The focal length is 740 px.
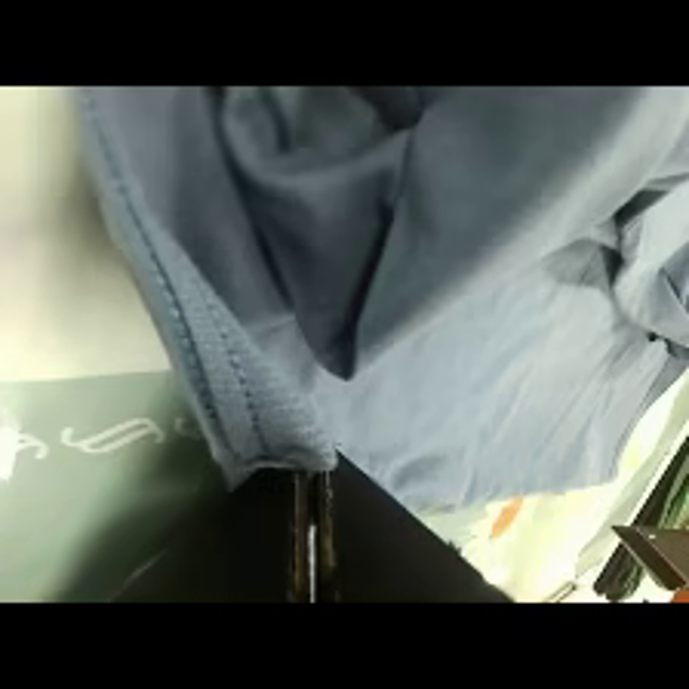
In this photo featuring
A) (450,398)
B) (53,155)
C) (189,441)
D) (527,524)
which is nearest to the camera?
(53,155)

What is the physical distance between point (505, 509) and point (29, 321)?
396 millimetres

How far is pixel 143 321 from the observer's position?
191mm

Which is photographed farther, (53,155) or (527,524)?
(527,524)

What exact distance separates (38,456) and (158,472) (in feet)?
0.15

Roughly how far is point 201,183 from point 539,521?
18.75 inches

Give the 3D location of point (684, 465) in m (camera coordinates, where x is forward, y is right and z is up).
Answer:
(0.887, 0.436, -0.132)

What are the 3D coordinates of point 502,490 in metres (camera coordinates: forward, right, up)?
(0.465, 0.114, -0.084)

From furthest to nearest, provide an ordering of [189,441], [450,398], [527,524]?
1. [527,524]
2. [450,398]
3. [189,441]

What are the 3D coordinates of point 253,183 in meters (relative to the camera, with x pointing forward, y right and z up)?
(0.190, -0.017, 0.045)

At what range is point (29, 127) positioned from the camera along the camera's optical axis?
146mm

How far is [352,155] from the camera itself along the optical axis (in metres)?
0.20

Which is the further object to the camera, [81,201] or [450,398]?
[450,398]

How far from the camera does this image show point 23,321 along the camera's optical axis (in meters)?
0.17

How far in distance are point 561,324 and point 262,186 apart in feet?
0.85

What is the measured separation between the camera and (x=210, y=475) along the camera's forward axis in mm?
245

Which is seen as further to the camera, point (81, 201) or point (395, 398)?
point (395, 398)

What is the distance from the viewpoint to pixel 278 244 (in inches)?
8.20

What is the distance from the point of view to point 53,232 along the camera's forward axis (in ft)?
0.53

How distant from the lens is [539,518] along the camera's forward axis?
22.43 inches

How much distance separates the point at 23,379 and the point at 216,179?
67 millimetres

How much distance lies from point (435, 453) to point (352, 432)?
87mm

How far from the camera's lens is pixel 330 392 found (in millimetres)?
273
